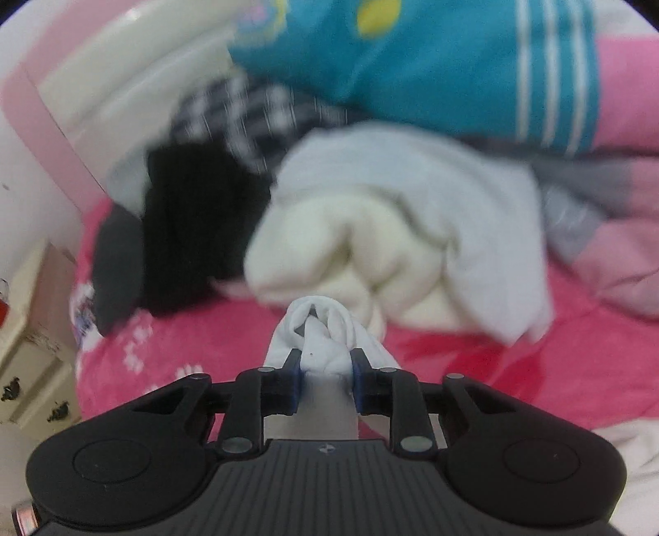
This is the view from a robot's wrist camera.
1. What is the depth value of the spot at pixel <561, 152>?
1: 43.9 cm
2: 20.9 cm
2
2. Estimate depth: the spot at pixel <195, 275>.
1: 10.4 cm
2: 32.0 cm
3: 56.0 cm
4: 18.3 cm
2
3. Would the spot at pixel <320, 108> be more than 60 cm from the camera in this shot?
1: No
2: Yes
1
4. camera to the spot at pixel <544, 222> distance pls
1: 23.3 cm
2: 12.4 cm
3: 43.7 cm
1
